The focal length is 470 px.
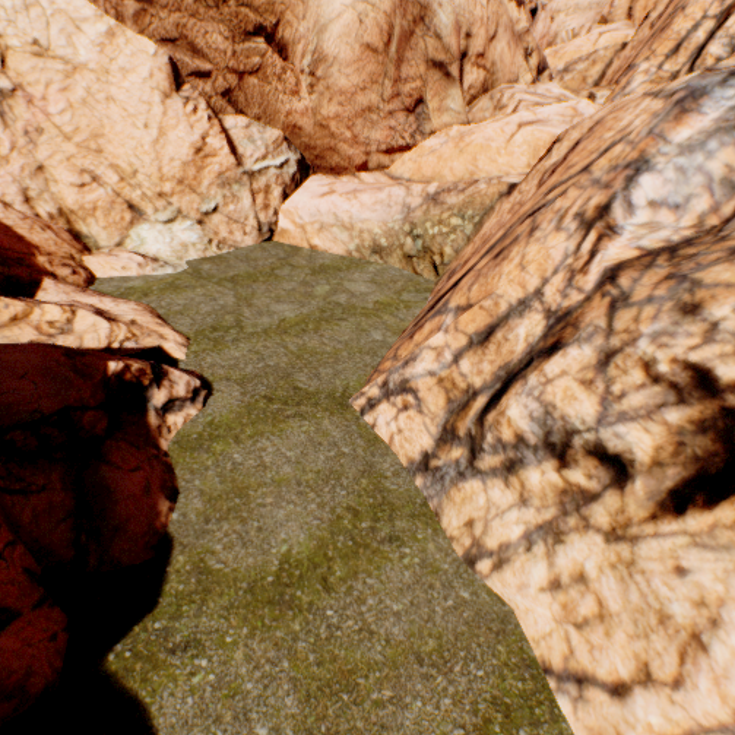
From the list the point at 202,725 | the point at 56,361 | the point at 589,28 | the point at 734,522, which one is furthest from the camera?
the point at 589,28

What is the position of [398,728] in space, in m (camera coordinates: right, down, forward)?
(0.32, 3.83, 5.03)

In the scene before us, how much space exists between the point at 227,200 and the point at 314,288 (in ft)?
15.9

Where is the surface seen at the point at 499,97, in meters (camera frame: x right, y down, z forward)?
(5.50, -11.41, 19.73)

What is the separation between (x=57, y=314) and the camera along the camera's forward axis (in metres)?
9.78

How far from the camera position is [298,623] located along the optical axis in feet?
18.9

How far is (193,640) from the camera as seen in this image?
540 cm

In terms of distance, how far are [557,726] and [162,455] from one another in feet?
21.2

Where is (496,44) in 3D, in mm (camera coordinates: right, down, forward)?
(5933, -15027, 21735)

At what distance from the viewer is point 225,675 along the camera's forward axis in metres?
5.16

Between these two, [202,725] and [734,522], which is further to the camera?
[202,725]

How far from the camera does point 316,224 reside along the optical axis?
1644 centimetres

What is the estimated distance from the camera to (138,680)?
16.4 feet

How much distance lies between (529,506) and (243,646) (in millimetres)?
3984

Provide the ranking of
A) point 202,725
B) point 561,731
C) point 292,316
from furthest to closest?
point 292,316 > point 561,731 > point 202,725

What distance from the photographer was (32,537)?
5.87 metres

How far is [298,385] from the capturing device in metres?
9.82

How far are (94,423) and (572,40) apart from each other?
174 ft

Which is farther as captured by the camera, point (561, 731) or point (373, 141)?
point (373, 141)

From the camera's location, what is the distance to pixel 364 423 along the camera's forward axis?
9117 mm

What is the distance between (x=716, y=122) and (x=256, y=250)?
12718mm

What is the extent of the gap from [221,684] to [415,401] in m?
5.00

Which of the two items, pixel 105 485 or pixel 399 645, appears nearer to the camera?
pixel 399 645
